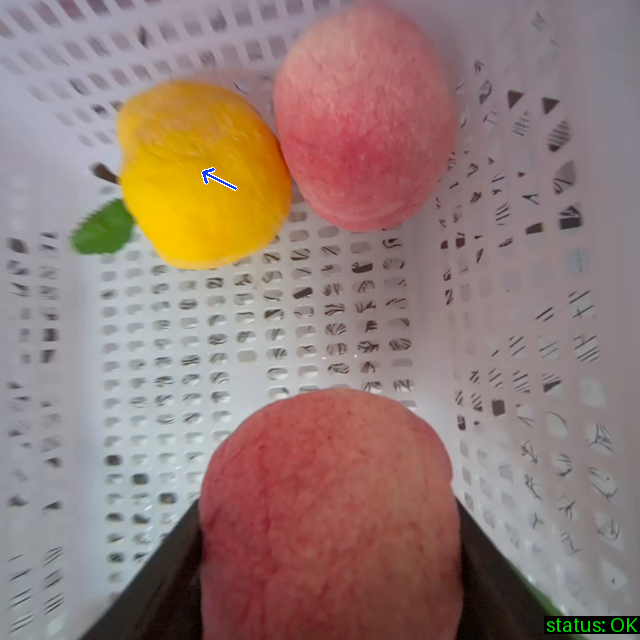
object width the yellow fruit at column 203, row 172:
6.1 cm
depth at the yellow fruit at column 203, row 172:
12.9 cm
